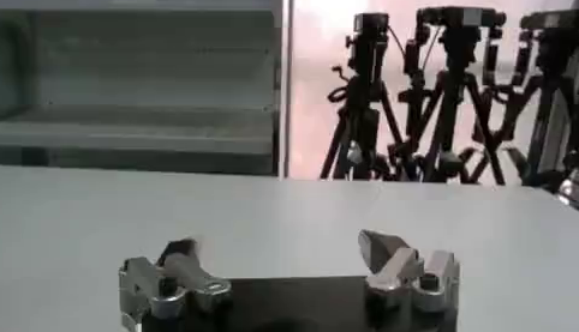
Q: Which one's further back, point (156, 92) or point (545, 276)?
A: point (156, 92)
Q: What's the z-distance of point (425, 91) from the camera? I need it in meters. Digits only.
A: 1.11
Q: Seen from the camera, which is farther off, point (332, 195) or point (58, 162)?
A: point (58, 162)
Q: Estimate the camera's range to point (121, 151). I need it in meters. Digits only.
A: 1.39
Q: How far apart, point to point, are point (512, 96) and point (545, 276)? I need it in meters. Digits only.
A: 1.04
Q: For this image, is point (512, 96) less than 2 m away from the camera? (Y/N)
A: Y
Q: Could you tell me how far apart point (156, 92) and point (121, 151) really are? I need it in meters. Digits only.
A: 0.24
